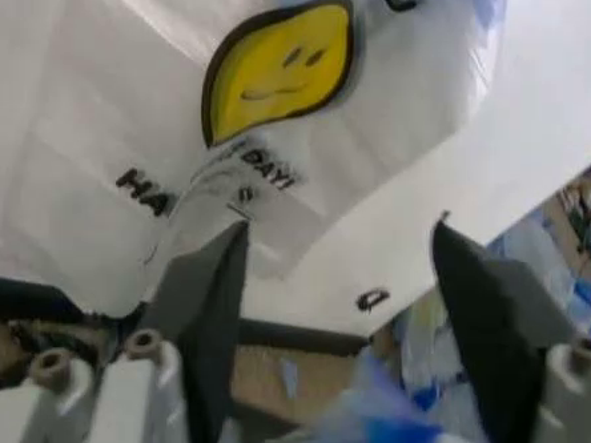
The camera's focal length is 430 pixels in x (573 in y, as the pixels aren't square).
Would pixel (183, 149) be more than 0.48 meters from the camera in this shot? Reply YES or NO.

NO

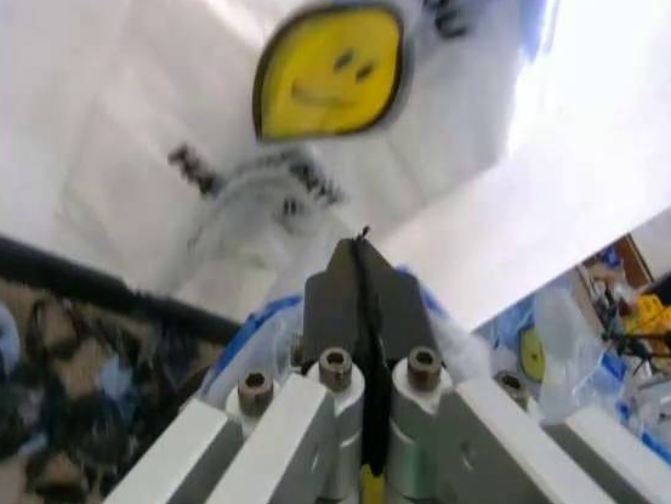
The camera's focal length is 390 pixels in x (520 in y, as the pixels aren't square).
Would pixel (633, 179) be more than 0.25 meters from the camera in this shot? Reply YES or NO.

YES

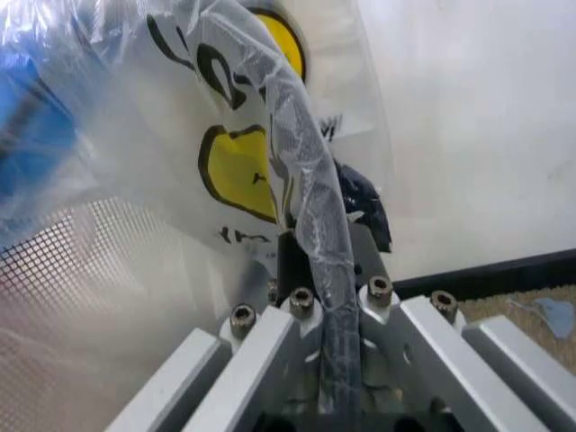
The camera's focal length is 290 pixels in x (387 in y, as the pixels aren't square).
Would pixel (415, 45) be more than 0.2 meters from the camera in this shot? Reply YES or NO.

YES

